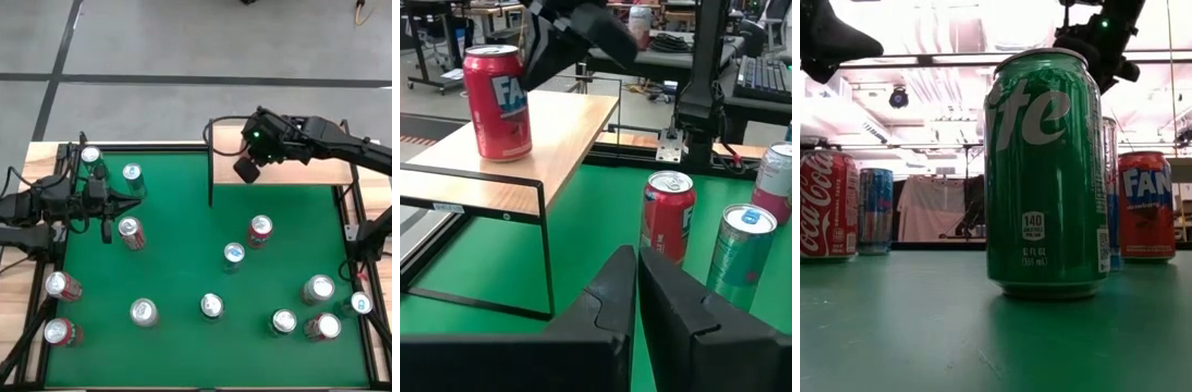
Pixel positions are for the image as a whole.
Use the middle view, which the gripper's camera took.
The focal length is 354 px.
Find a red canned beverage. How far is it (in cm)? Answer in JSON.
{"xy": [497, 100], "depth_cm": 37.1}
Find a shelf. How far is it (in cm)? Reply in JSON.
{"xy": [563, 131], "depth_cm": 50.4}
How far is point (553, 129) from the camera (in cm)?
50.8
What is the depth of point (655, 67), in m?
1.04
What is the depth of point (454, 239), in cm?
53.1
